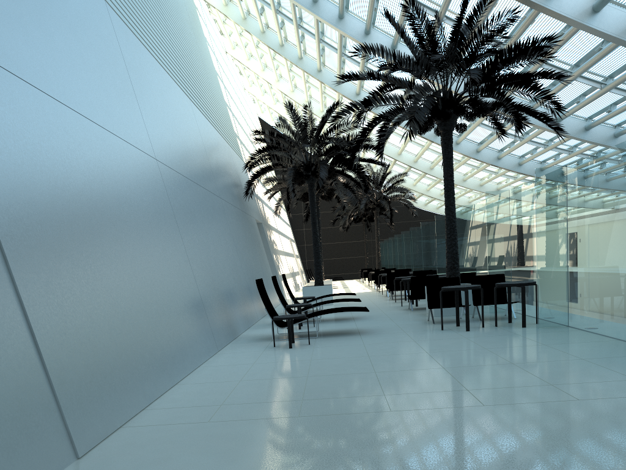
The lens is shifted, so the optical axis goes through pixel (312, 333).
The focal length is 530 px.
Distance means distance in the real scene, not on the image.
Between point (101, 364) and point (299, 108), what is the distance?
30.4 m

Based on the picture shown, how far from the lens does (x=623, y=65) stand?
13.3 m

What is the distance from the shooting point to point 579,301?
28.1 ft

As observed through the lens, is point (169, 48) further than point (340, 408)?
Yes

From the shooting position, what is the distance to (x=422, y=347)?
794cm

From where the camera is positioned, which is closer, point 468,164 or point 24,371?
point 24,371

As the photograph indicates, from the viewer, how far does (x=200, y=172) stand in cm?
1196

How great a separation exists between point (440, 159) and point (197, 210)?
62.8 ft

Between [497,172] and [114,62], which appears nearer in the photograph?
[114,62]

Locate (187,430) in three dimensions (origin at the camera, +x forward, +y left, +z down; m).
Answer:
(4.59, 1.08, 0.83)

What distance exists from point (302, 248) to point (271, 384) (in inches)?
1456

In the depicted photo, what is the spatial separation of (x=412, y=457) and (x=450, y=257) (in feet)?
30.6

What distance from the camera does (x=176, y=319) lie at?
23.9 ft

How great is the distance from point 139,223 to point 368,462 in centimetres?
486

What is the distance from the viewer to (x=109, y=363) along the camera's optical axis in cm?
497

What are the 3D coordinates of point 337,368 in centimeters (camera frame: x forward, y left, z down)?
(687, -31, 44)

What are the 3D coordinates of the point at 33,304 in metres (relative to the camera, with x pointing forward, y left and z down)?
(4.03, 2.12, -0.23)

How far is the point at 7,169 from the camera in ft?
13.8

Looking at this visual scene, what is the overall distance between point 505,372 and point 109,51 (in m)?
7.10

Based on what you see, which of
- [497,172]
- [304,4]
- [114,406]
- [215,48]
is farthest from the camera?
[497,172]

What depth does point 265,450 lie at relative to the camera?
3955 millimetres

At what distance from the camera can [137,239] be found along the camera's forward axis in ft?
22.0

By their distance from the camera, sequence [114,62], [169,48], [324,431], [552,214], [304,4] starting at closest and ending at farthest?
[324,431]
[114,62]
[552,214]
[169,48]
[304,4]
